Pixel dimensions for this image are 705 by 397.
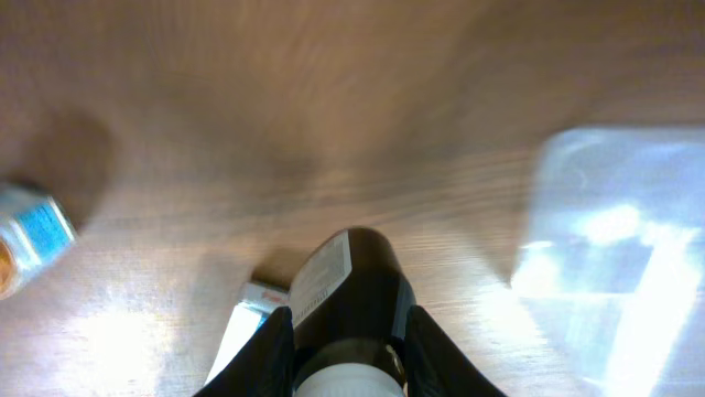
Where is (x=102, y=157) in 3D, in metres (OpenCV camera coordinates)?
(-0.130, -0.022, 0.183)

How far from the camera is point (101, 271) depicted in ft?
0.673

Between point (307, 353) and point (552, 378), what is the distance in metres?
0.255

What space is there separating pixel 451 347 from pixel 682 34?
0.223 meters

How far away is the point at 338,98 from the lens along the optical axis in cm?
18.3

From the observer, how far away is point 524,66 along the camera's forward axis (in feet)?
0.605

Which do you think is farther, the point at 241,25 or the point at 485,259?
the point at 485,259

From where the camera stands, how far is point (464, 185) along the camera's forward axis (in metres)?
0.205

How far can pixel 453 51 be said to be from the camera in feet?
0.588

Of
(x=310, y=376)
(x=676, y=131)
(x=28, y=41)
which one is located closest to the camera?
(x=310, y=376)

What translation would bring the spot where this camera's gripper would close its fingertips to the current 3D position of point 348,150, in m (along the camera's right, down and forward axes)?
(-0.002, -0.060, 0.097)

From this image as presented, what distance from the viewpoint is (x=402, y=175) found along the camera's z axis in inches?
7.85

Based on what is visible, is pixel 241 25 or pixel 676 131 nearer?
pixel 241 25

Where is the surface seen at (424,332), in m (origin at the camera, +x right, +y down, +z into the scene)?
(0.015, 0.029, 0.077)

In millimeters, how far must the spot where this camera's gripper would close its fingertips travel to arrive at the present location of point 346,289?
13

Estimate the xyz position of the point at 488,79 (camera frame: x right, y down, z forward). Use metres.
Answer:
(0.070, -0.062, 0.185)

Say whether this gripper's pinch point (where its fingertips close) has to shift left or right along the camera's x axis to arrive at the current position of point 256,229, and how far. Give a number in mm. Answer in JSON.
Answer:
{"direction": "left", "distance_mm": 55}

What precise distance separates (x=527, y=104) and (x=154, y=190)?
8.08 inches

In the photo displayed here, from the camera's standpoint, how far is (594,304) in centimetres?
24.3

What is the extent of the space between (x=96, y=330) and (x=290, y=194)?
15.0cm

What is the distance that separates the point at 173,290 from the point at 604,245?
10.62 inches

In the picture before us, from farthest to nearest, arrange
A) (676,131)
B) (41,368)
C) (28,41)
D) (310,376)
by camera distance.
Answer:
(41,368)
(676,131)
(28,41)
(310,376)

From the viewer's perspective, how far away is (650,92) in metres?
0.194

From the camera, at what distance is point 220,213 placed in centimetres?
19.9

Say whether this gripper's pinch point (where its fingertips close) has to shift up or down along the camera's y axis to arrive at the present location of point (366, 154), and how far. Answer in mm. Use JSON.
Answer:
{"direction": "up", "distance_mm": 58}

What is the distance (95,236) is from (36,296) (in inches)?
2.19

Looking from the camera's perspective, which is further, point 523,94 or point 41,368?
point 41,368
